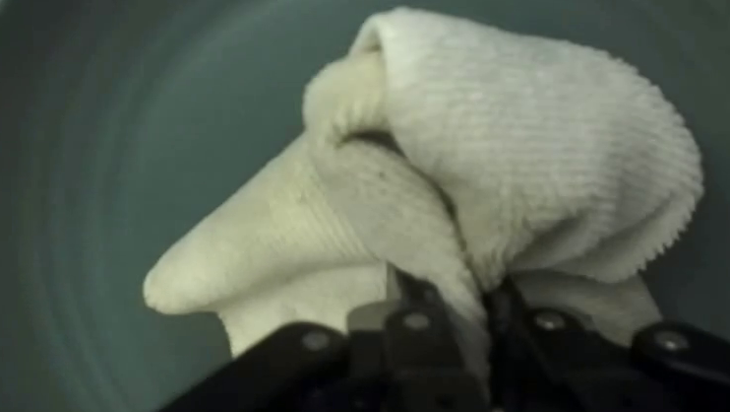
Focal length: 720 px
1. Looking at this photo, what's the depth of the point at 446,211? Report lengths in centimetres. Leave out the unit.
15
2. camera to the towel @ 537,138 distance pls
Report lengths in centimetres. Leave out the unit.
14
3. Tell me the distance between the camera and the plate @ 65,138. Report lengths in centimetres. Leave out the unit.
21
